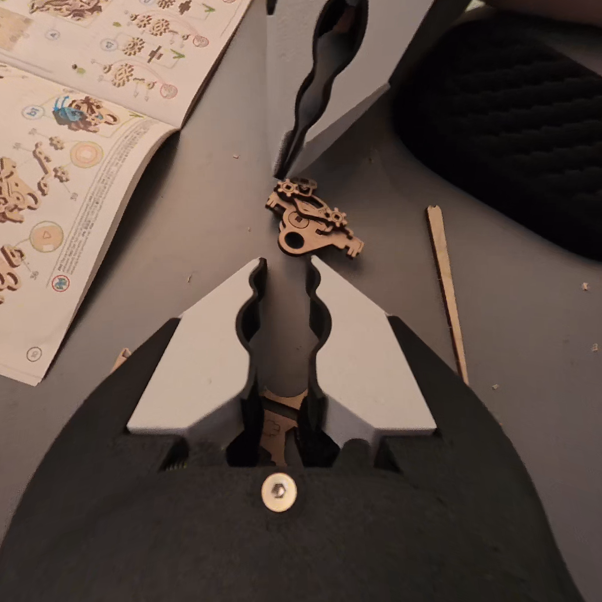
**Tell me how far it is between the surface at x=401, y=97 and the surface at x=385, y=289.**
Approximately 5.0 in.

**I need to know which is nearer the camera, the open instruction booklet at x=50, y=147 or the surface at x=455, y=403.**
The surface at x=455, y=403.

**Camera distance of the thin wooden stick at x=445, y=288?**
Approximately 6.6 in.

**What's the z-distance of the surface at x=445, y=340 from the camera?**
Approximately 6.5 in.

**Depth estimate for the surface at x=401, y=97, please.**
Approximately 7.4 in.

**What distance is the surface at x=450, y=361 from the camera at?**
Approximately 6.4 in.

